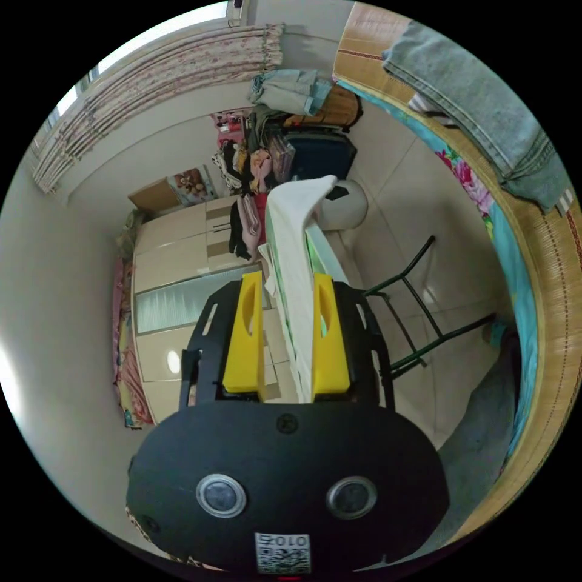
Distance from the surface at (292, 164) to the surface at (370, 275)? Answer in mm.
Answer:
Just about 1155 millimeters.
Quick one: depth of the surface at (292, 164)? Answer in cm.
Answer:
About 105.4 centimeters.
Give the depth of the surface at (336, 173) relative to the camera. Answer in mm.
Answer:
I'd estimate 1224 millimeters.
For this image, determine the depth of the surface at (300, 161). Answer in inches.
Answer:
It's 41.0 inches away.
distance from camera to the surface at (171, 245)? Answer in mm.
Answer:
It's roughly 1528 millimeters from the lens.
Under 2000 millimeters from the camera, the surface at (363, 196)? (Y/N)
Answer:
Y
